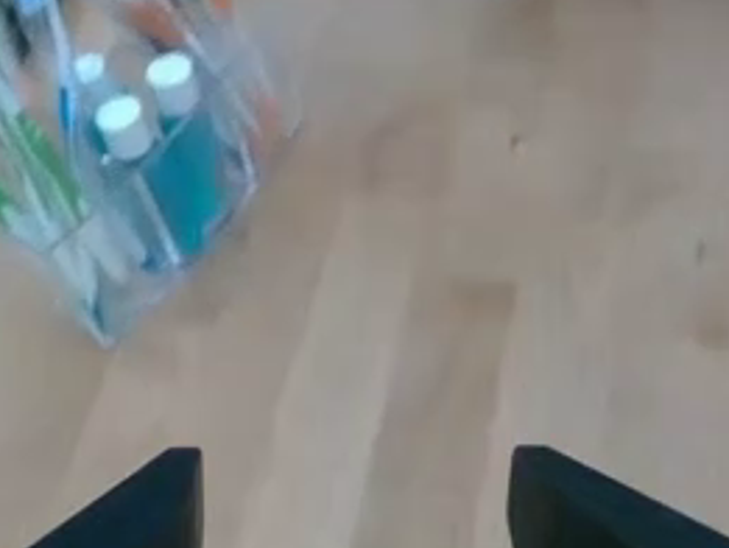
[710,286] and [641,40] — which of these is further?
[641,40]

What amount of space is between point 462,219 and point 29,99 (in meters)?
0.217

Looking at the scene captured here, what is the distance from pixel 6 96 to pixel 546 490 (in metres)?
0.350

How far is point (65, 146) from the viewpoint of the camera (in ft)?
1.320

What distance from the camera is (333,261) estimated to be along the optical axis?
46.3 cm

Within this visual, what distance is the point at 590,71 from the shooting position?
52.0 centimetres

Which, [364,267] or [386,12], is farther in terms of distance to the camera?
[386,12]

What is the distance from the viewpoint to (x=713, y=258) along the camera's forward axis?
434 mm

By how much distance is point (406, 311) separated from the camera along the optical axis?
17.30 inches

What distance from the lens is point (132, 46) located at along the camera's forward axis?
1.433ft

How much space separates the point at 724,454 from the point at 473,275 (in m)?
0.136

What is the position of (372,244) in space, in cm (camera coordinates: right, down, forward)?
(0.3, -1.4, 46.8)

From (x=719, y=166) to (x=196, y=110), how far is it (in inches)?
10.14

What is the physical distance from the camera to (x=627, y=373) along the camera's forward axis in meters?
0.404

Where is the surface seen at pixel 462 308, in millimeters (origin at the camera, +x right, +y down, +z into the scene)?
(45, 17, 436)

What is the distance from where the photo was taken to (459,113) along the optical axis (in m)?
0.515

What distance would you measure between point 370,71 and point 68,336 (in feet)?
0.776

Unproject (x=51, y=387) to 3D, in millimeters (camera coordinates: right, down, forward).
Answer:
(-157, 57, 439)

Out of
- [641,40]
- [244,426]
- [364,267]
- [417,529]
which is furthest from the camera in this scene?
[641,40]

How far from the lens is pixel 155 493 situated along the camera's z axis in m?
0.088

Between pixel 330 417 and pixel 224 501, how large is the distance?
6.1 cm

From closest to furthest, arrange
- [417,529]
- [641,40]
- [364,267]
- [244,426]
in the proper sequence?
[417,529] < [244,426] < [364,267] < [641,40]

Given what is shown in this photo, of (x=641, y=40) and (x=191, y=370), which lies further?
(x=641, y=40)
